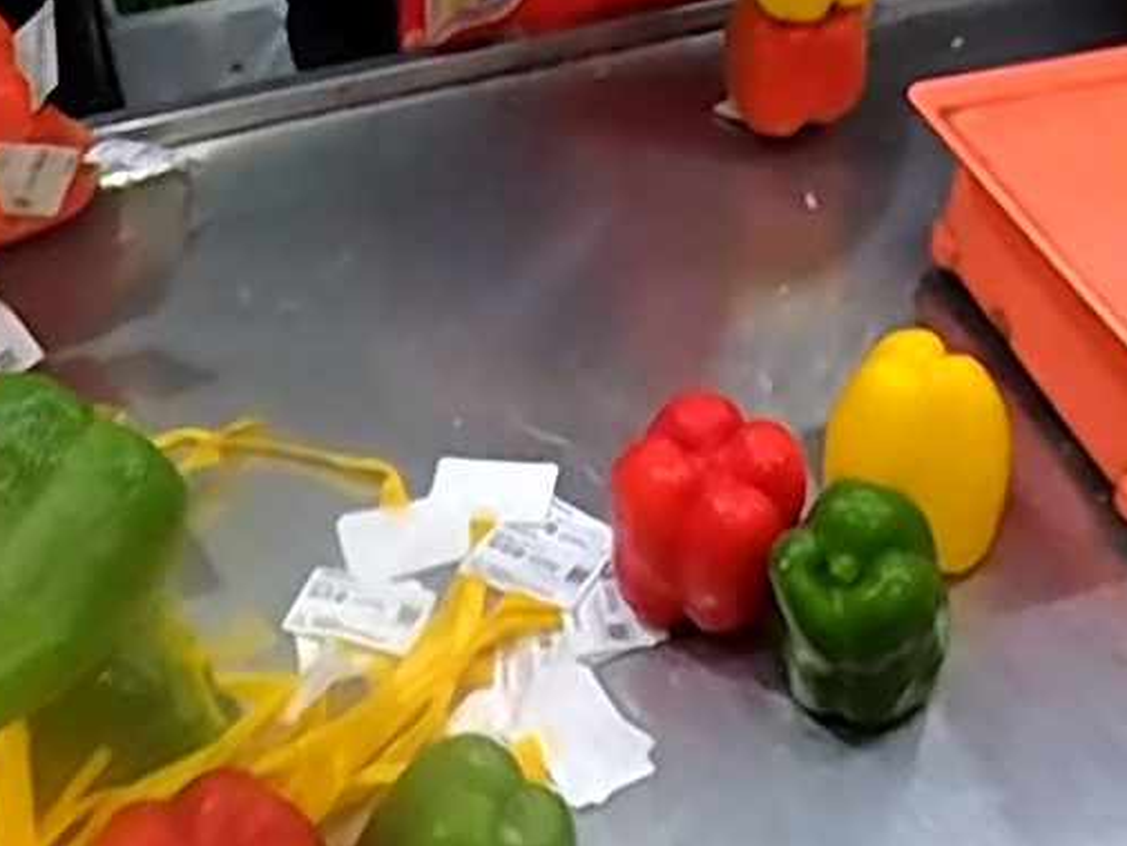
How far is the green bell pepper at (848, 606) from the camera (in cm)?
61.3
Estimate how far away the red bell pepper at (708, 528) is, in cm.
65.0
